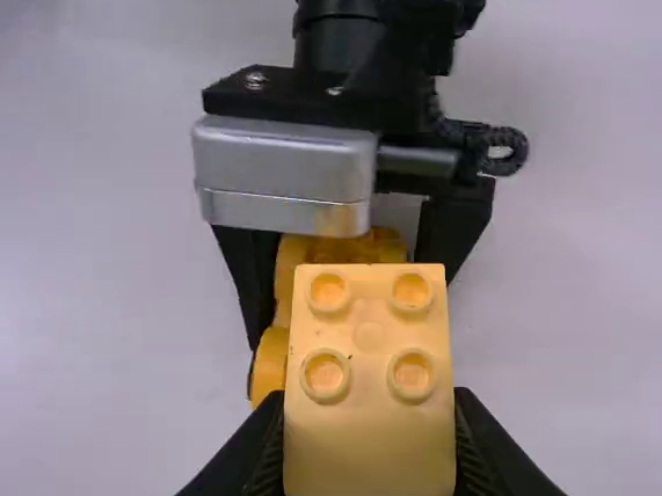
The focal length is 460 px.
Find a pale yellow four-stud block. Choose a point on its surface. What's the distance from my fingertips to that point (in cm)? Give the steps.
Where the fingertips would meet: pixel (375, 415), depth ≈ 9.5 cm
Pale yellow four-stud block: pixel (368, 428), depth ≈ 8.4 cm
Ahead = object depth − fingertip depth = 8.4 − 9.5 = -1.1 cm
Right of the fingertips ≈ -0.1 cm
Down from the fingertips ≈ -0.2 cm
Distance = √(ahead² + right² + down²) = √((-1.1)² + (-0.1)² + (-0.2)²) = 1.1 cm
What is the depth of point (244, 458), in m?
0.065
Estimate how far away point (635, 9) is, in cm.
32.2
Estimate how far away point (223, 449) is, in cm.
6.8
